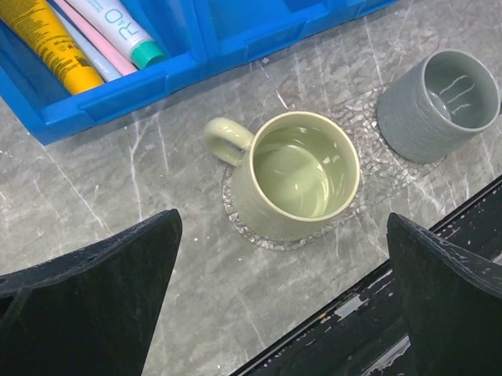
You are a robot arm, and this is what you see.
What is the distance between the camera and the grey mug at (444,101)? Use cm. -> roughly 42.7 cm
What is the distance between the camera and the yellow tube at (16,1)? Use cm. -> roughly 32.7 cm
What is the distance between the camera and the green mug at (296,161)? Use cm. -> roughly 37.0 cm
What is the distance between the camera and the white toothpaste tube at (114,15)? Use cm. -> roughly 33.6 cm
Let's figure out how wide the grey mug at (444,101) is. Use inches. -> roughly 4.9 in
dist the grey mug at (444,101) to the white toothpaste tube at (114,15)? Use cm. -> roughly 36.4 cm
